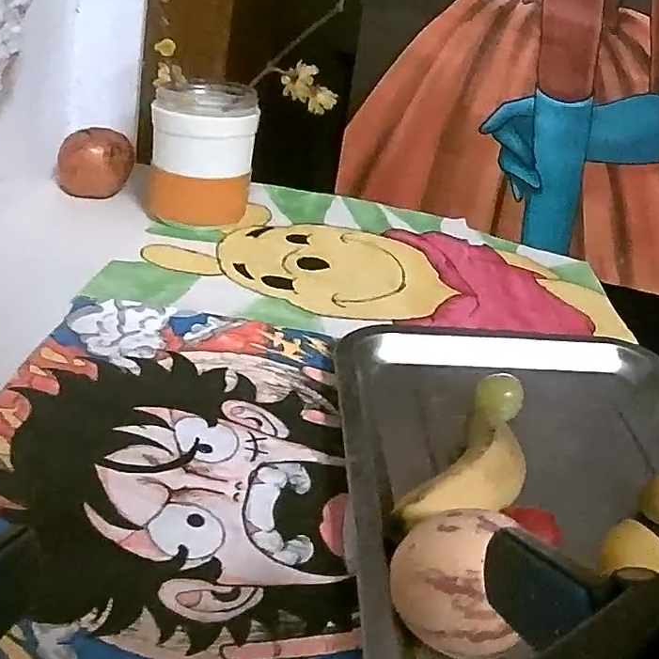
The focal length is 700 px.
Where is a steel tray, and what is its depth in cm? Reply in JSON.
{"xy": [594, 454], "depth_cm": 32.2}
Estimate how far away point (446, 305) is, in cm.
46.8
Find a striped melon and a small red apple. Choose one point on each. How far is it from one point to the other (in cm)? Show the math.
Striped melon: pixel (444, 597), depth: about 19.9 cm
Small red apple: pixel (95, 162), depth: about 55.1 cm
Gap in the image plane: about 30.5 cm
Depth gap = 55.1 - 19.9 = 35.2 cm
Distance = sqrt(gap in the image plane^2 + depth gap^2) = sqrt(30.5^2 + 35.2^2) = 46.6 cm
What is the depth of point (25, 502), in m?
0.26
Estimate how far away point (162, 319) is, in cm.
40.2
